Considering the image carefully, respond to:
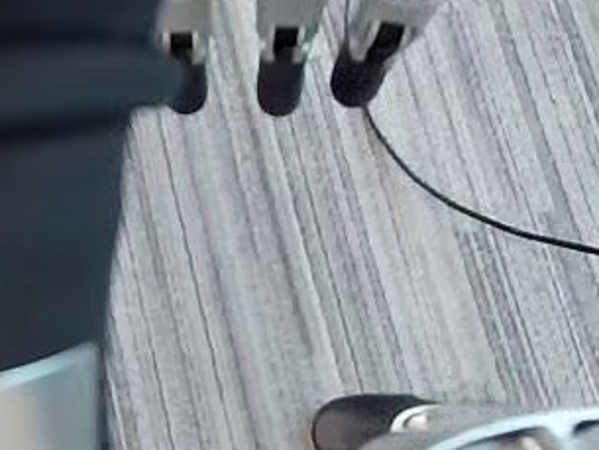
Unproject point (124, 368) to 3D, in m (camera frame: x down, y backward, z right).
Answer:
(0.149, -0.591, -0.181)

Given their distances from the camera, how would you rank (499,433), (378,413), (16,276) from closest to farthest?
(16,276), (499,433), (378,413)

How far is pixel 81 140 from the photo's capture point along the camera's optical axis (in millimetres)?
78

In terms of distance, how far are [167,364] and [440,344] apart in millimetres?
261

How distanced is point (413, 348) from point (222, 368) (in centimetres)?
18.0

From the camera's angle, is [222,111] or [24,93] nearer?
[24,93]

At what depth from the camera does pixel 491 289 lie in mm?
575

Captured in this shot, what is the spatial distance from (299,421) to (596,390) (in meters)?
0.253

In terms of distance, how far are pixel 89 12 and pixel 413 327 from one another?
21.50 inches

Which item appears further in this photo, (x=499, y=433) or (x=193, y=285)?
(x=193, y=285)

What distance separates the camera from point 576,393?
0.557 metres

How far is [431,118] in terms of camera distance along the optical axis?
0.608 m

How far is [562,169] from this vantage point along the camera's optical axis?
591 millimetres

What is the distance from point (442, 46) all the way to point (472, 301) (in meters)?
0.249

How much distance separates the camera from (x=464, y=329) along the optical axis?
22.47 inches

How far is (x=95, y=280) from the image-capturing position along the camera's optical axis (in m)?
0.090

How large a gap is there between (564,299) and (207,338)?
0.324 m

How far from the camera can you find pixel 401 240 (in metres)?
0.589

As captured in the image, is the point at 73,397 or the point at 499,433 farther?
the point at 499,433

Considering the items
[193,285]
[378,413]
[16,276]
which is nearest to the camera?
[16,276]

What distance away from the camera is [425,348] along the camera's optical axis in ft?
1.870

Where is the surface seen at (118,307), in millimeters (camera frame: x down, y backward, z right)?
(87, -603, -191)

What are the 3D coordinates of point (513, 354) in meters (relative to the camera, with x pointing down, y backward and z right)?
(0.115, -0.564, 0.184)
